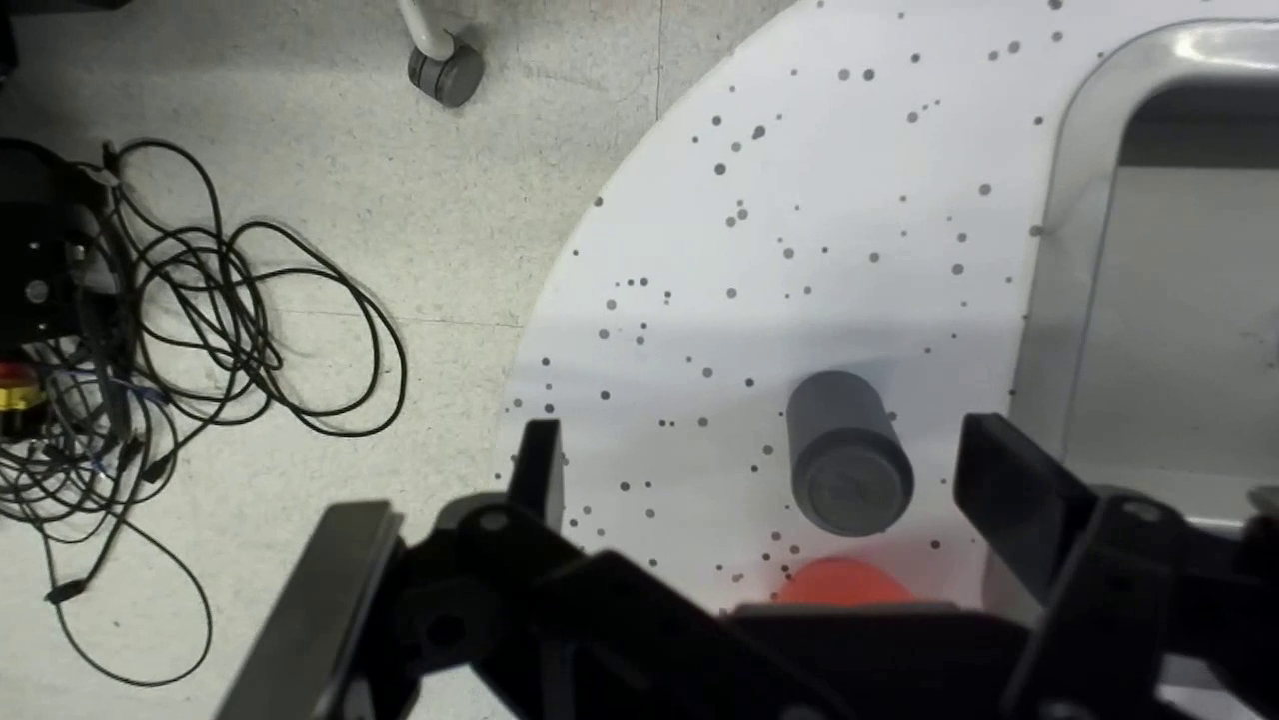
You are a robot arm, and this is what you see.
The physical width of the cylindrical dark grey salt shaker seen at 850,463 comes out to 2.5 centimetres.
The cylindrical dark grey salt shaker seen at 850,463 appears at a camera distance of 16.6 centimetres.
